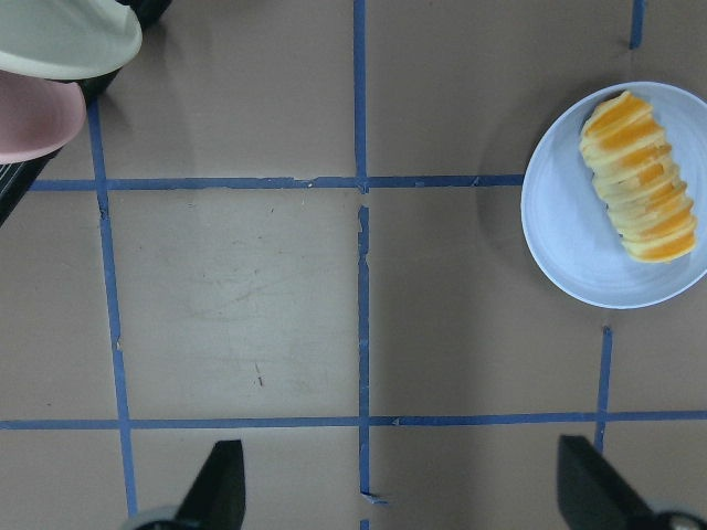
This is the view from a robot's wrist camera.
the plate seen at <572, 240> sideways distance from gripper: 18.8 cm to the right.
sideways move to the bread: 20.9 cm to the right.
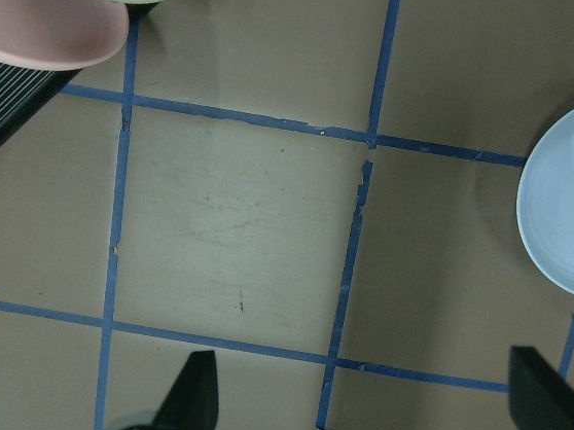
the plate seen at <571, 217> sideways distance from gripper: 23.2 cm to the right.
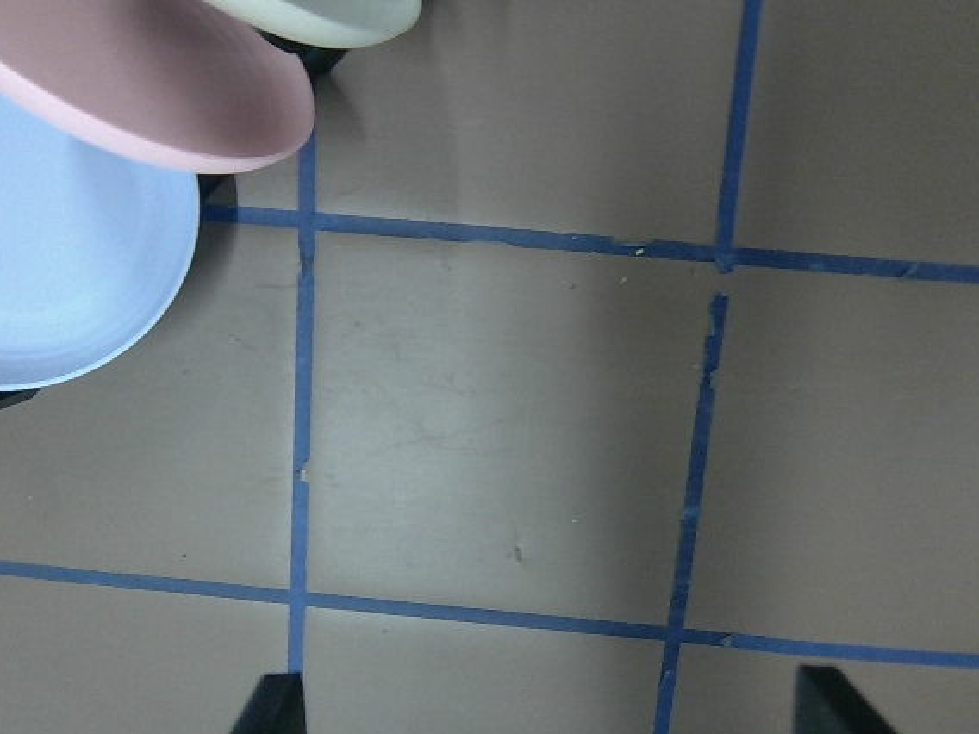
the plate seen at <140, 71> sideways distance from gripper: 15.5 cm to the left.
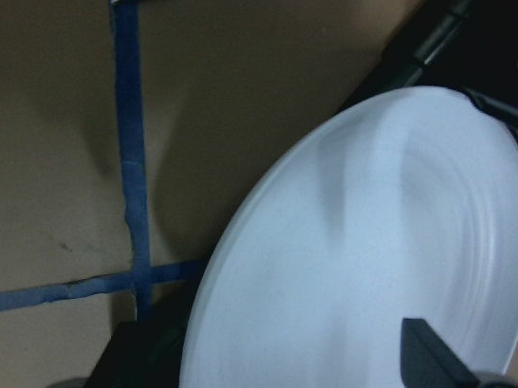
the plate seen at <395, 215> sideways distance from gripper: 6.5 cm to the right.
